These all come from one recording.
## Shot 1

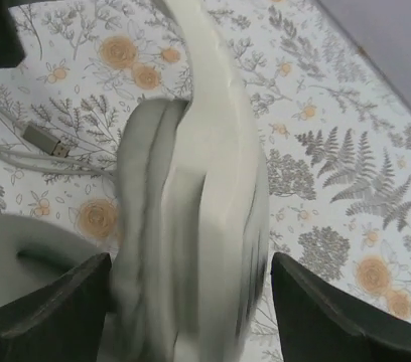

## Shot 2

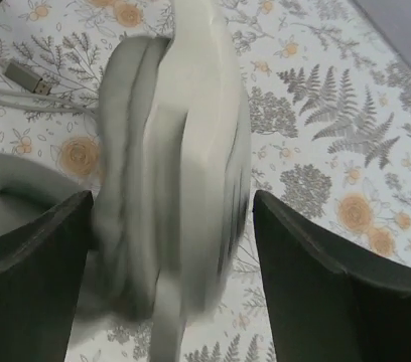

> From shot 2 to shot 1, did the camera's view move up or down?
Up
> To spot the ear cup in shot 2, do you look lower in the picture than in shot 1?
No
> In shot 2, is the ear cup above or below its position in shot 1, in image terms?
Above
